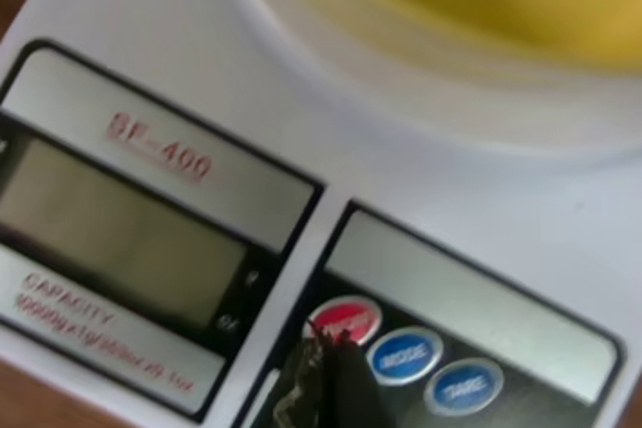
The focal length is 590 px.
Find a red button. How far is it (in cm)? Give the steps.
Location: (348, 315)
Opposite edges: (314, 313), (380, 324)
Size in pixels = sqrt((380 - 314)**2 + (324 - 313)**2) = 67 px
True size ~ 1.4 cm
Distance from the camera = focal length * true size / size in pixels = 590 * 1.4 / 67 = 12.3 cm
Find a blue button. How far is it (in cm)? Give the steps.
Location: (404, 354)
Opposite edges: (398, 329), (415, 379)
Size in pixels = sqrt((415 - 398)**2 + (379 - 329)**2) = 53 px
True size ~ 1.1 cm
Distance from the camera = focal length * true size / size in pixels = 590 * 1.1 / 53 = 12.2 cm
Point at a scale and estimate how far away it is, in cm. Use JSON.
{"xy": [170, 206], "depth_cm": 12.1}
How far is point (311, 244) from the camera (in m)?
0.122
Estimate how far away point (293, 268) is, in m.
0.122
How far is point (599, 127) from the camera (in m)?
0.117
